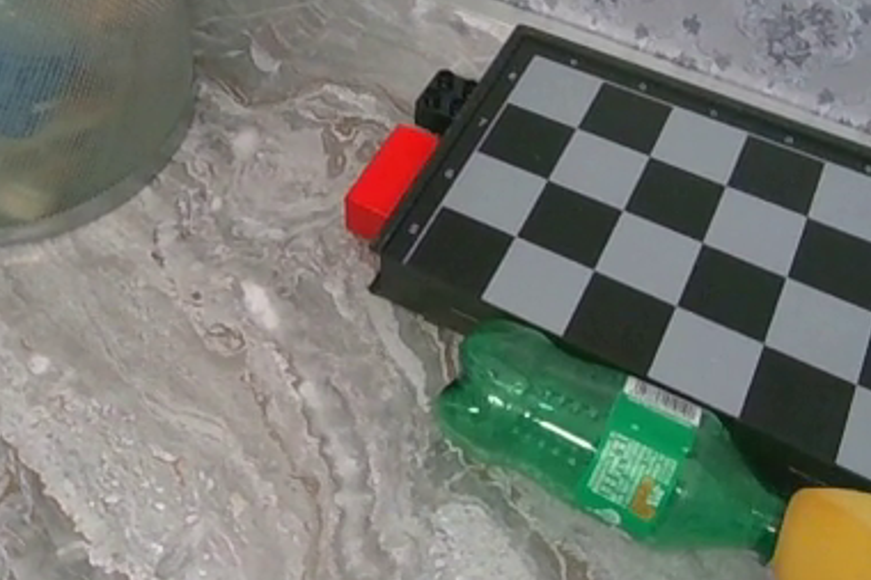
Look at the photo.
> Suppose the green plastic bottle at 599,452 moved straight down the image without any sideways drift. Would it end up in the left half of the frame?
No.
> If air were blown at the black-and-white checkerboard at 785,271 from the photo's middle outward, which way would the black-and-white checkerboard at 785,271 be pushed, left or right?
Right.
